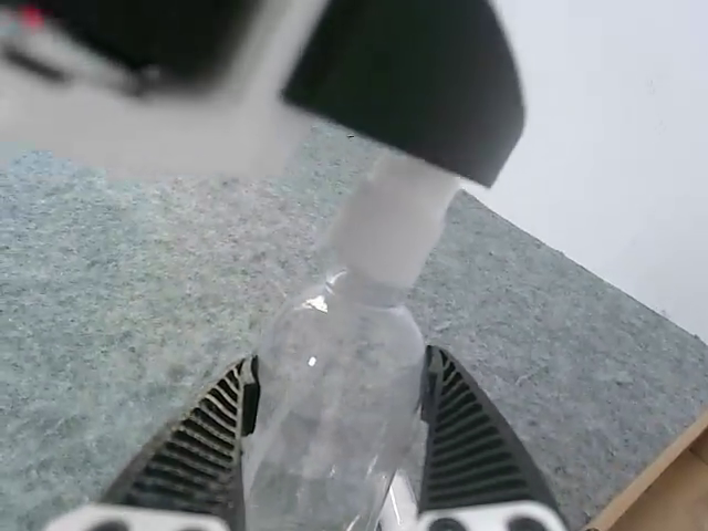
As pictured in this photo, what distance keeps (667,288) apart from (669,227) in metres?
0.053

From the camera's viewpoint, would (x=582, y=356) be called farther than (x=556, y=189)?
No

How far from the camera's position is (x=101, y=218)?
364 mm

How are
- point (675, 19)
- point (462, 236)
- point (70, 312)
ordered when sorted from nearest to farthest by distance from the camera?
1. point (70, 312)
2. point (675, 19)
3. point (462, 236)

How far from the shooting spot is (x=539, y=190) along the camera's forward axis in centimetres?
47.8

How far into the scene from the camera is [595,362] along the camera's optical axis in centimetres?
36.5

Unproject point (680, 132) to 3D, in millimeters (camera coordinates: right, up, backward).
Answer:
(243, 103, -383)

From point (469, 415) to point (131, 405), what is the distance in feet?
0.692

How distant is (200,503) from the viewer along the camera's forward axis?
0.079m

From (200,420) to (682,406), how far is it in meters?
0.365

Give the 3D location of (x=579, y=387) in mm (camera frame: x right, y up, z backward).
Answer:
(146, -82, -340)

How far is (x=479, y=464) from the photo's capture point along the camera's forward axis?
0.291 feet

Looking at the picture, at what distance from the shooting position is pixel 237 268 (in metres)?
0.354

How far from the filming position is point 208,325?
1.005 ft

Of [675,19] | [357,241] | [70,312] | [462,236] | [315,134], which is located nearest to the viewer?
[357,241]

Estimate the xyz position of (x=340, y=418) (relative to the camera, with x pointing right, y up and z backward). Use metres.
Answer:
(-0.006, -0.038, -0.126)

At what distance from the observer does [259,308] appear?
0.328 m

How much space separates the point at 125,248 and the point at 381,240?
28.6 cm

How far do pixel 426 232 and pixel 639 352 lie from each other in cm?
34.6

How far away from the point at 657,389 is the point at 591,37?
28.0cm

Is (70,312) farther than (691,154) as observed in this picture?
No

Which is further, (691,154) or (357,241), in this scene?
(691,154)

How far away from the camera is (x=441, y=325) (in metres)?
0.355
